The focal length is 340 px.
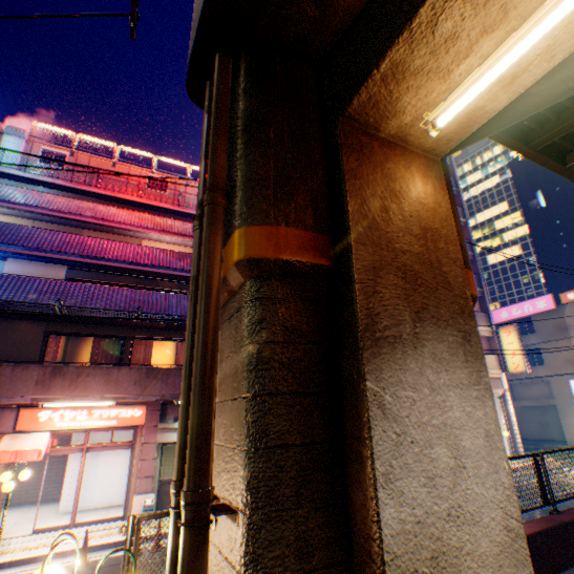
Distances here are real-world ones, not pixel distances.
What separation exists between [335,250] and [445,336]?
1338 millimetres

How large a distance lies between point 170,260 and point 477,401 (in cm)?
1694

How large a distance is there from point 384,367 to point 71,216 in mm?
20012

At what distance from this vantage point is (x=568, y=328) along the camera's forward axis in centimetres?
2836

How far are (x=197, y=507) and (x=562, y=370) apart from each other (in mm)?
36464

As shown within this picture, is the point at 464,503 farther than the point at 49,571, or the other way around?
the point at 49,571

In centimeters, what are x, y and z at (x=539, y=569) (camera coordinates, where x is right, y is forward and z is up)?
(494, 629, -550)

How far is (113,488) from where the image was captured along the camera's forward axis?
15.3 meters

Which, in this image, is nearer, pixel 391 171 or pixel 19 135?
pixel 391 171

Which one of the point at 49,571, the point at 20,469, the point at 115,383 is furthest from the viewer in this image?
the point at 20,469

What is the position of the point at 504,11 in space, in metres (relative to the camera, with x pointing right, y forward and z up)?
(1.73, 2.58, 2.19)

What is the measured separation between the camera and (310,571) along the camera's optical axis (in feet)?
7.65

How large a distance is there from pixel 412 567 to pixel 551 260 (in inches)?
2722

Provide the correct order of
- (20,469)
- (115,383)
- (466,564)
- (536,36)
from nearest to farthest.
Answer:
(466,564), (536,36), (115,383), (20,469)

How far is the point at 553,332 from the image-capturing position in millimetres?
29389

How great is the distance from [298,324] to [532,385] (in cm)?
3731

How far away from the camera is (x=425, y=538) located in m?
2.35

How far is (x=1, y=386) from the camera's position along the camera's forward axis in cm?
1148

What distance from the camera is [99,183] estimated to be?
22.4 m

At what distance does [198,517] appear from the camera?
245cm

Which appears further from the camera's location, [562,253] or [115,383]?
[562,253]

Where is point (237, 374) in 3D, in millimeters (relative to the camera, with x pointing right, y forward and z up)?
(-426, 2986, -765)

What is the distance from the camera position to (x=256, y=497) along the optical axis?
2442 mm
